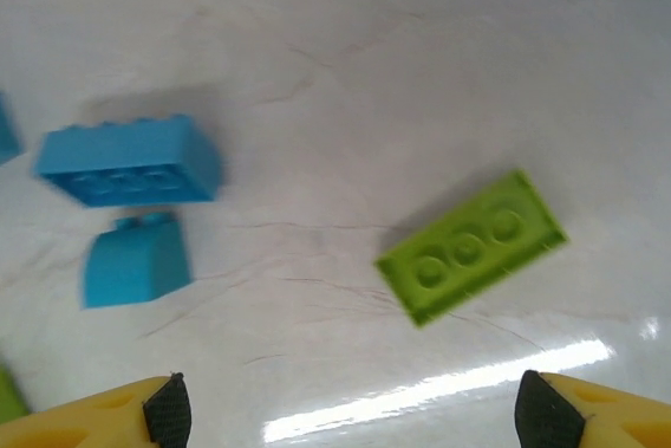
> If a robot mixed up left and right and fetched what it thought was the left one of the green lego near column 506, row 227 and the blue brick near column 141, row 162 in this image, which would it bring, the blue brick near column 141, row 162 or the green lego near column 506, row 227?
the green lego
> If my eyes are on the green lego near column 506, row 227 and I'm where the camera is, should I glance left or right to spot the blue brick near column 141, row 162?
left
